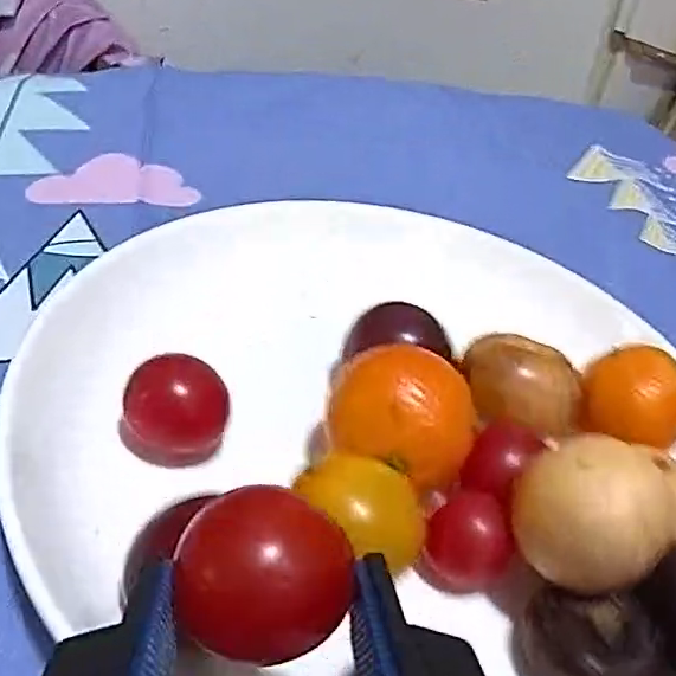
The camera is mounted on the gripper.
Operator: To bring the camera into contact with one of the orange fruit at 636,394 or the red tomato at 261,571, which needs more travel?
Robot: The orange fruit.
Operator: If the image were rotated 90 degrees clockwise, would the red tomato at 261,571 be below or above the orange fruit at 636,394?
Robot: Above.
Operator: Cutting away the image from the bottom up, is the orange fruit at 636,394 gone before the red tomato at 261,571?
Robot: No.
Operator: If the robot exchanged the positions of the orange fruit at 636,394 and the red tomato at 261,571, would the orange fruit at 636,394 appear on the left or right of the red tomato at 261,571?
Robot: Left.
